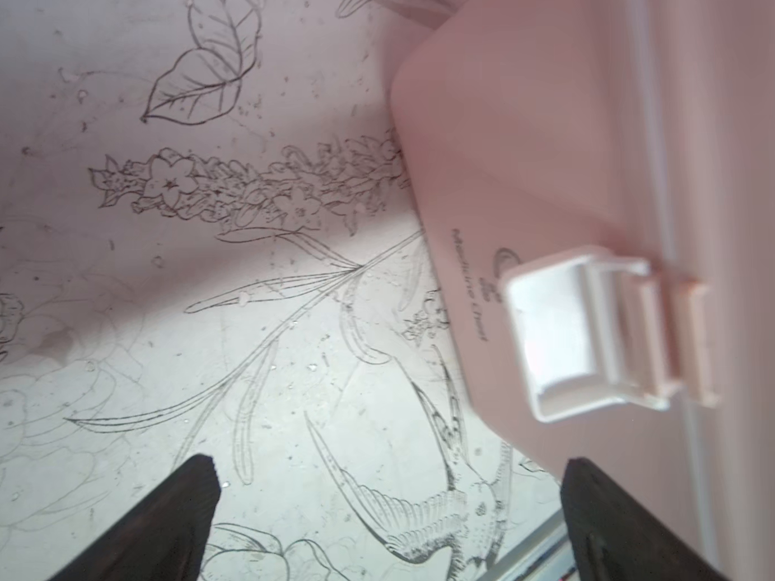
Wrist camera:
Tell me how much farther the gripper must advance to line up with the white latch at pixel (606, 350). Roughly 0.8 inches.
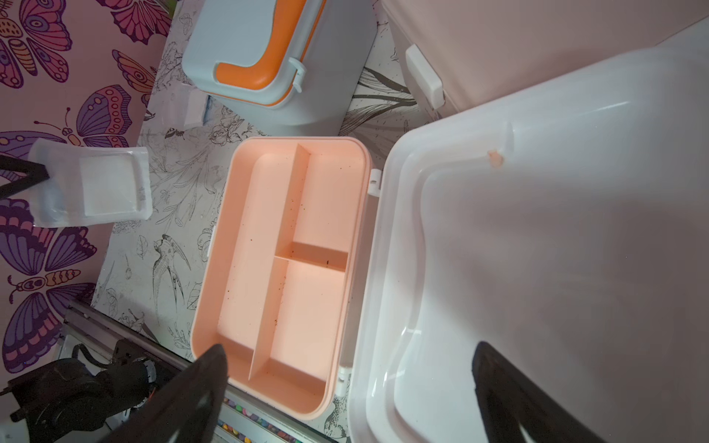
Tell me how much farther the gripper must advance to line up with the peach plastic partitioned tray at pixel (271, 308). Roughly 4.3 inches.
